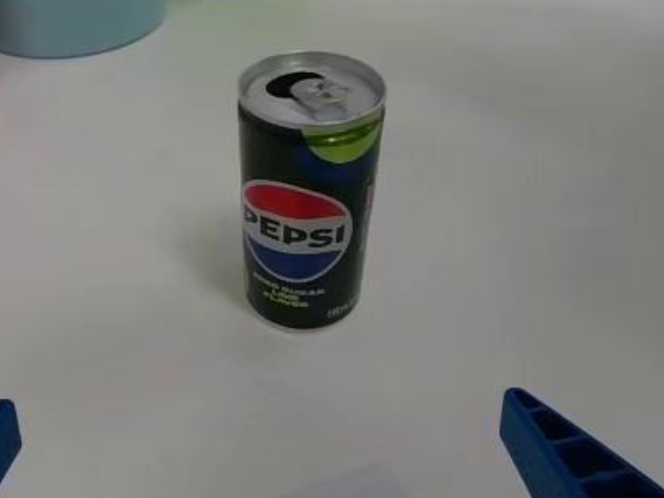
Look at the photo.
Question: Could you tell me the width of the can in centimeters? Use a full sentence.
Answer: Side to side, the width of the can is about 4.9 cm.

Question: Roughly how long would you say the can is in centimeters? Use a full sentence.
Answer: At its longest, the can measures roughly 11.2 cm.

